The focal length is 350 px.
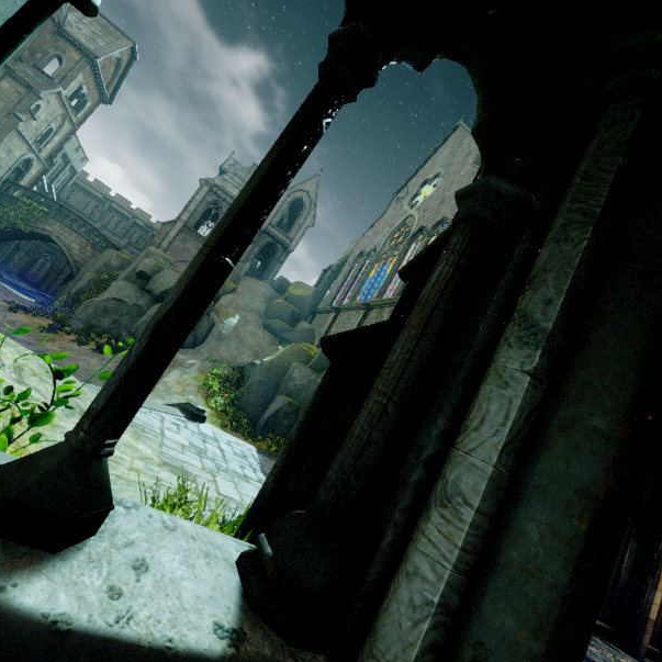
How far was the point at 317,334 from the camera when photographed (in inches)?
1202

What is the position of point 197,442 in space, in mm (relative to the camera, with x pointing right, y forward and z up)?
(-3456, 9017, -2877)

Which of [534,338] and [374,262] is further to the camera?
[374,262]

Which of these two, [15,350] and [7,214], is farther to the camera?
[7,214]

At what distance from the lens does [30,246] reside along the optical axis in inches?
1630

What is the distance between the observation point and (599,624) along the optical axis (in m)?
8.39

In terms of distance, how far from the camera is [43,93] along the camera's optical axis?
1024 inches

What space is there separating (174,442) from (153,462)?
1.82m

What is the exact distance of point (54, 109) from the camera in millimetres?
28543

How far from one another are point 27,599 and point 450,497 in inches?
46.1

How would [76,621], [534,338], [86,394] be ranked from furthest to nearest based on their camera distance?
[86,394] → [534,338] → [76,621]

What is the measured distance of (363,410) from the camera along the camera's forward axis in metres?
1.66

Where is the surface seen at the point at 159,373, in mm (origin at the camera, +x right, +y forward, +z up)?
(-613, 1252, -152)

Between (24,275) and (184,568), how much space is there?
54779 millimetres

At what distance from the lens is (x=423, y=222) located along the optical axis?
2671cm

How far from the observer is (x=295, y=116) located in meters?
1.46

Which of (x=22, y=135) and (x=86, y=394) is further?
(x=22, y=135)

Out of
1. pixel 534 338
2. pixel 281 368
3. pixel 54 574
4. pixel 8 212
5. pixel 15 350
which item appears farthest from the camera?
pixel 8 212

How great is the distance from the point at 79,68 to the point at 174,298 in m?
39.4

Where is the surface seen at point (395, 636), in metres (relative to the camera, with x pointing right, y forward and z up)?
(0.19, 1.05, -0.92)

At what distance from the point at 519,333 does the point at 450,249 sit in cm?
69

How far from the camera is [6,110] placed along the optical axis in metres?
25.3

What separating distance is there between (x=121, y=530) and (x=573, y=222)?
210 centimetres
